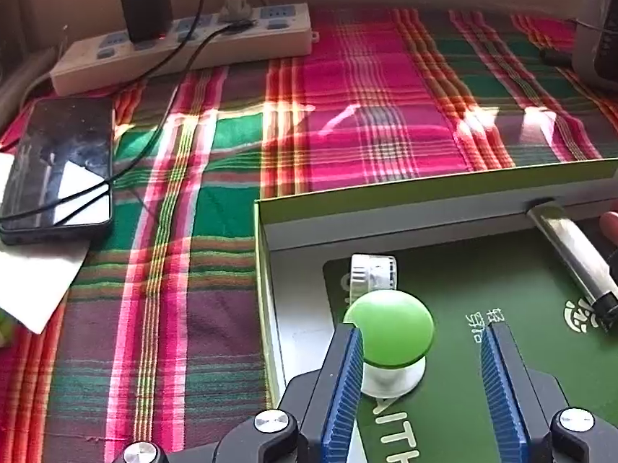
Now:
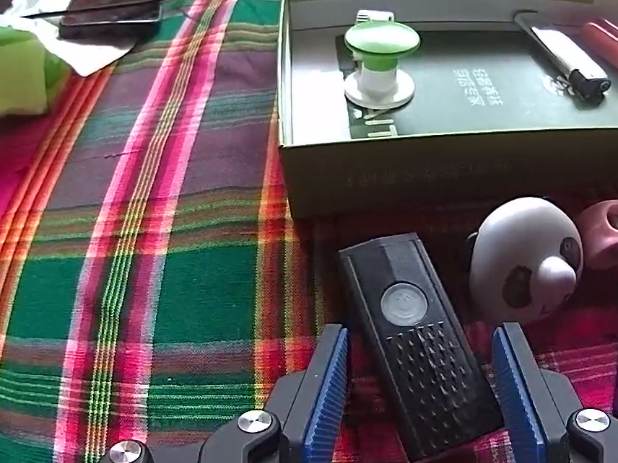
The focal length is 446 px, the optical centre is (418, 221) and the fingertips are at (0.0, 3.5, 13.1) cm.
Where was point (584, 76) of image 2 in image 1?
[610, 305]
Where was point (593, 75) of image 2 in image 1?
out of view
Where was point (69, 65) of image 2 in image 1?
[18, 322]
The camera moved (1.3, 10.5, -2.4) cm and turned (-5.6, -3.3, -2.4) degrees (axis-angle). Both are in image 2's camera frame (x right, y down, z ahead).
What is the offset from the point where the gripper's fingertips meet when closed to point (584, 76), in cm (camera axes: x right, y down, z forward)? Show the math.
Same point in image 1: (610, 305)
Lens distortion: too large to triangulate
Depth by eye ≈ 22.3 cm
Right of the camera ≈ 9.1 cm
Down from the camera ≈ -7.9 cm
From the fingertips = (right, down, depth) − fingertips = (9.1, -7.9, 22.3) − (0.0, 3.5, 13.1) = (9.1, -11.4, 9.2) cm
If I closed now, would that point be between the fingertips? no
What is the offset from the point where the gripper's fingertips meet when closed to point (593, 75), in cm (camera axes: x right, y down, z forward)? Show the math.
Same point in image 1: out of view, so can't triangulate
Depth by eye ≈ 22.4 cm
Right of the camera ≈ 9.7 cm
Down from the camera ≈ -8.1 cm
From the fingertips = (right, down, depth) − fingertips = (9.7, -8.1, 22.4) − (0.0, 3.5, 13.1) = (9.7, -11.6, 9.3) cm
If I closed now, would that point be between the fingertips? no
